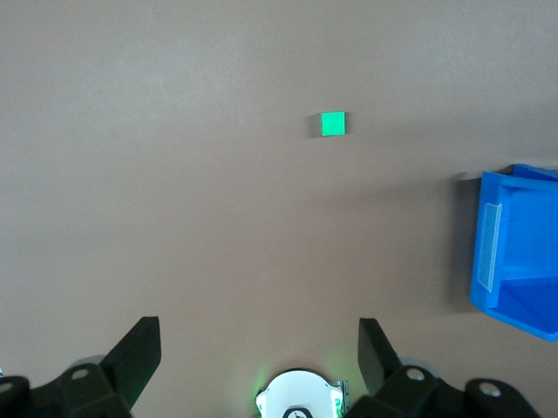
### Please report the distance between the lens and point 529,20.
Close to 485 millimeters.

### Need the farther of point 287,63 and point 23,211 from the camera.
That would be point 23,211.

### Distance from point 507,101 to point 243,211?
Estimated: 451 millimeters.

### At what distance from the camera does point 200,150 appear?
Roughly 553 millimeters from the viewpoint.

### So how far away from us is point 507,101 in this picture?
It's roughly 514 millimeters from the lens.

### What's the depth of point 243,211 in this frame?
That's 583 millimeters.

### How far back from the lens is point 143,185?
The depth is 576 millimeters.

